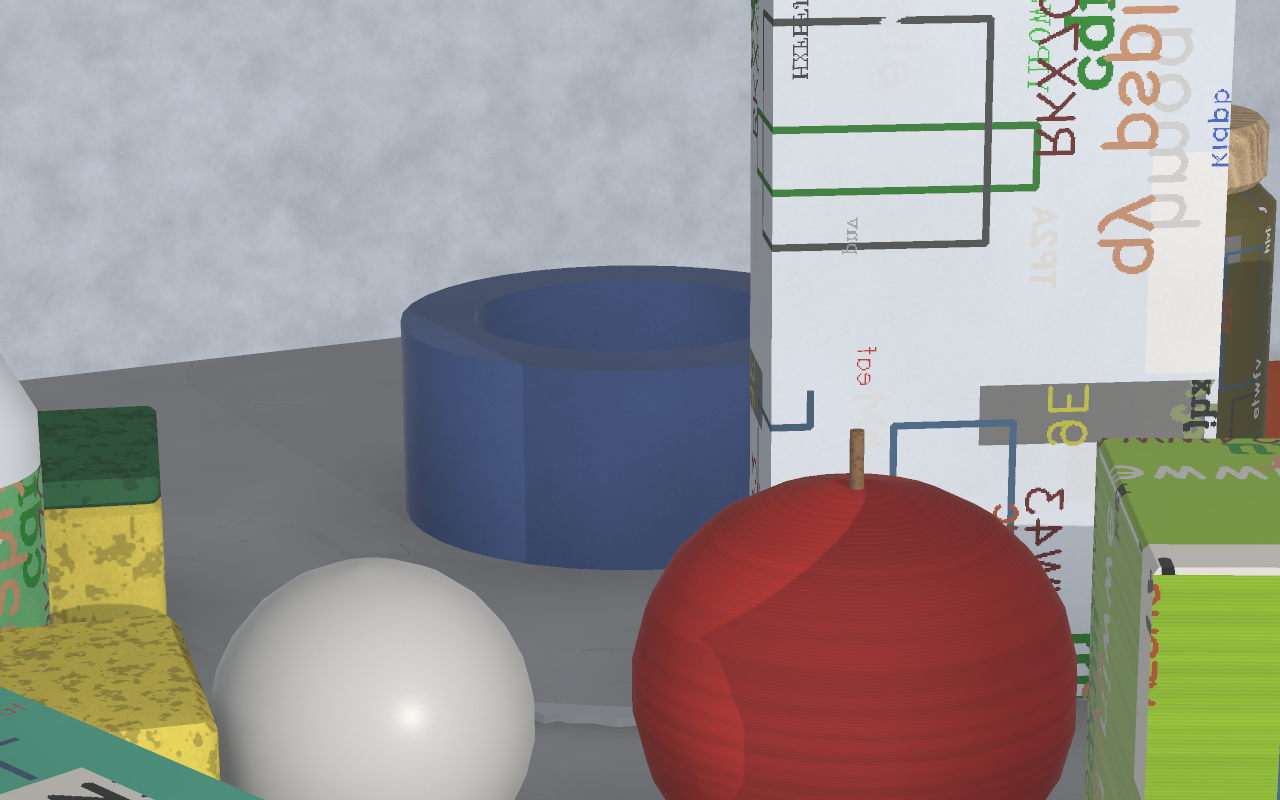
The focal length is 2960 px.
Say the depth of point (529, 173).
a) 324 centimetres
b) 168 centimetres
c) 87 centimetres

a)

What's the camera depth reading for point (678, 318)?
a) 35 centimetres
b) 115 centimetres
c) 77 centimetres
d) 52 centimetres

c)

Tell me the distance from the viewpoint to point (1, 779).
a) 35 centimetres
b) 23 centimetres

a)

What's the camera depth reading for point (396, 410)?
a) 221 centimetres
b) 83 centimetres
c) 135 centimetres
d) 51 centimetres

b)

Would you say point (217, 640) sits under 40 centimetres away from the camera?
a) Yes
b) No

b)

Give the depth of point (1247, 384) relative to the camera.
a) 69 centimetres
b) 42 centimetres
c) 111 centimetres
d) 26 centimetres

a)

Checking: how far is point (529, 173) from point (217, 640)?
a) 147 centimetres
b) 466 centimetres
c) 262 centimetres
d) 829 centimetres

c)

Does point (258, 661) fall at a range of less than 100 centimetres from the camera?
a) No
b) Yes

b)

